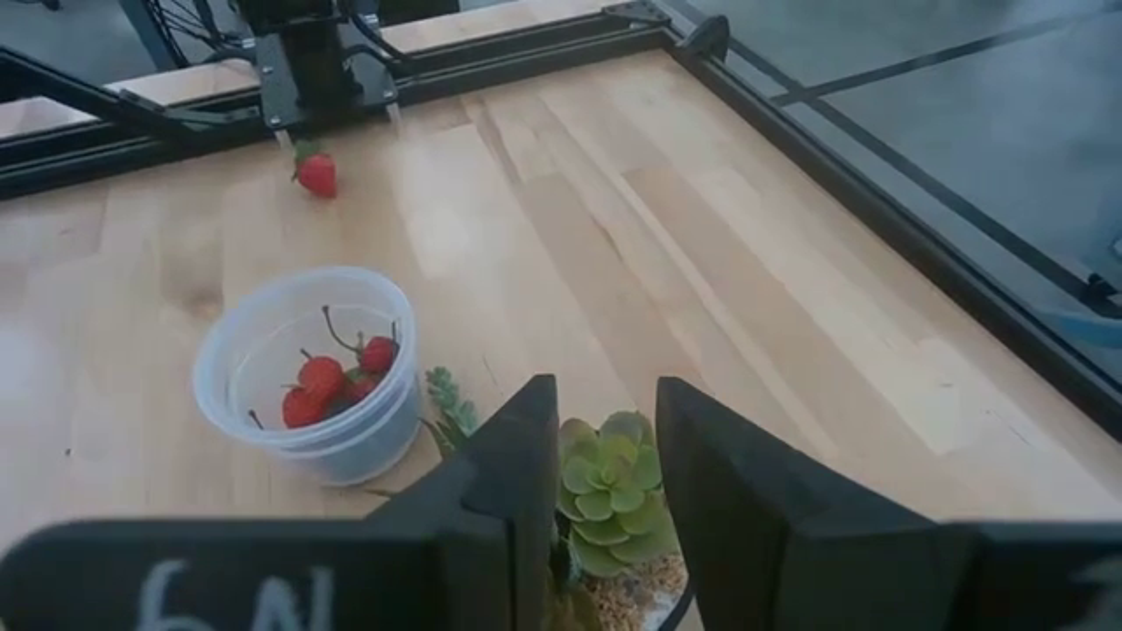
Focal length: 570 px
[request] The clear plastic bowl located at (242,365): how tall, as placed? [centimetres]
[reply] 8.2 centimeters.
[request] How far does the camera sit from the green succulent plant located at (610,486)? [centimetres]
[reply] 23.5 centimeters.
